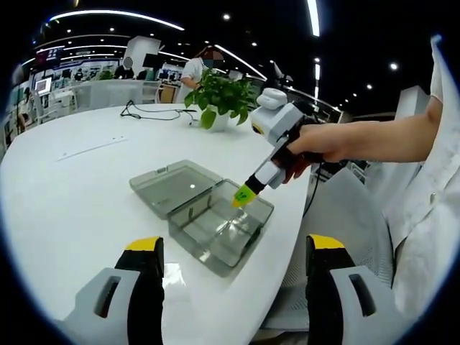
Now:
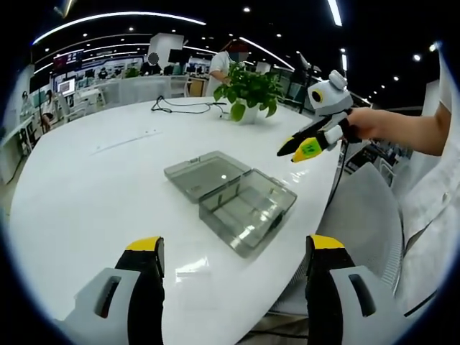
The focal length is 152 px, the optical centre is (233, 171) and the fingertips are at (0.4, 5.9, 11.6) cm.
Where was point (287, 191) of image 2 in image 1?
[263, 202]
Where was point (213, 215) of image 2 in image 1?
[184, 232]
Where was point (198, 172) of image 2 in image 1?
[166, 184]
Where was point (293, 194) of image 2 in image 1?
[270, 205]
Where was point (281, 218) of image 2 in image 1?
[259, 232]
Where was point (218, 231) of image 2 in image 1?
[191, 249]
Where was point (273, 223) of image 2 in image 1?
[251, 238]
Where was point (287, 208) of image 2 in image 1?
[265, 221]
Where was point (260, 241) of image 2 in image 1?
[239, 259]
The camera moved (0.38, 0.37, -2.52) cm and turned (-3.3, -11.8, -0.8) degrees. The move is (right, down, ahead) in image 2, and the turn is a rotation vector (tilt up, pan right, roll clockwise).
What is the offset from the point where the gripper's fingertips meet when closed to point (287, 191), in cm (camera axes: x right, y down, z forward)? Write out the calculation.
Match in image 1: (263, 202)
Lens distortion: small
With the camera's turn undone = (263, 202) rotated by (3.3, 11.8, 0.8) degrees = (296, 195)
Shift in x = 296 - 287 = 9 px, too small to triangulate
Depth ≈ 29.4 cm
Right of the camera ≈ 10.9 cm
Down from the camera ≈ 4.0 cm
From the fingertips = (right, down, depth) - fingertips = (10.9, 4.0, 29.4) - (0.4, 5.9, 11.6) = (10.5, -1.9, 17.8) cm
Between the fingers? no
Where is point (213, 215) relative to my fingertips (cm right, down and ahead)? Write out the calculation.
Match in image 1: (184, 232)
Lens distortion: small
With the camera's turn undone = (184, 232) rotated by (3.3, 11.8, 0.8) degrees = (217, 219)
Shift in x = 217 - 213 = 4 px, too small to triangulate
Depth ≈ 21.4 cm
Right of the camera ≈ -2.9 cm
Down from the camera ≈ 6.4 cm
From the fingertips = (right, down, depth) - fingertips = (-2.9, 6.4, 21.4) - (0.4, 5.9, 11.6) = (-3.3, 0.5, 9.8) cm
Between the fingers? no
